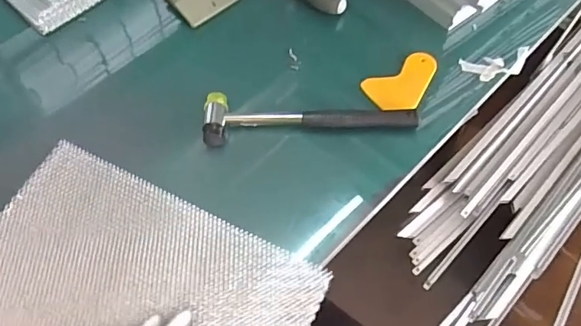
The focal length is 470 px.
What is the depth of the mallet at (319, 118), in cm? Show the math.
Endpoints: (203, 118), (418, 118)
True size: about 24.5 cm
Apparent size = 418 - 203 = 215 px
Depth = focal length * true size / apparent size = 470 * 24.5 / 215 = 53.6 cm
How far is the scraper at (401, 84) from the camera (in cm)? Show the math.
Endpoints: (367, 97), (436, 60)
True size: about 9.6 cm
Apparent size = sqrt((436 - 367)^2 + (97 - 60)^2) = 78 px
Depth = focal length * true size / apparent size = 470 * 9.6 / 78 = 57.8 cm
